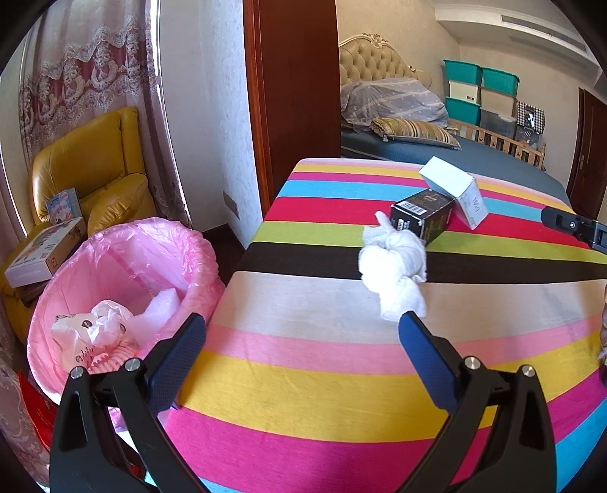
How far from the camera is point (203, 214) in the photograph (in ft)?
4.72

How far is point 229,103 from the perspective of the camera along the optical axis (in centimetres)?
73.3

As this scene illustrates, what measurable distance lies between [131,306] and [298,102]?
0.60 m

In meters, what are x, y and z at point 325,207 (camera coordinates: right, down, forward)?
(0.030, -0.055, 0.303)

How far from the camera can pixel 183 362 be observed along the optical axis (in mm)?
81

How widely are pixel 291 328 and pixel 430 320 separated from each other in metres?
0.11

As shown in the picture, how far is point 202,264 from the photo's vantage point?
17.7 centimetres

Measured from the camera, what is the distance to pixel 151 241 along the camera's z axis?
244 mm

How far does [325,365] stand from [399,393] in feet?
0.17

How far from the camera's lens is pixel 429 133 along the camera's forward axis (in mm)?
1163

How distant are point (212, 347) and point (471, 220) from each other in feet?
1.00

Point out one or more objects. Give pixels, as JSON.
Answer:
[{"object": "lacy pink-and-maroon curtains", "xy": [87, 87]}]

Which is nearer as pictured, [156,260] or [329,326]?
[329,326]

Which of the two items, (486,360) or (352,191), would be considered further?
(352,191)

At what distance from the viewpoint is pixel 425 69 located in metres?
2.13

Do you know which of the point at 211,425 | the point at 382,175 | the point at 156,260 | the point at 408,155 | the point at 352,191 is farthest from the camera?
the point at 408,155

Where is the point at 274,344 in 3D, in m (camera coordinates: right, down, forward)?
(-0.019, 0.066, 0.152)

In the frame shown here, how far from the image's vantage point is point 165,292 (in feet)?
0.92
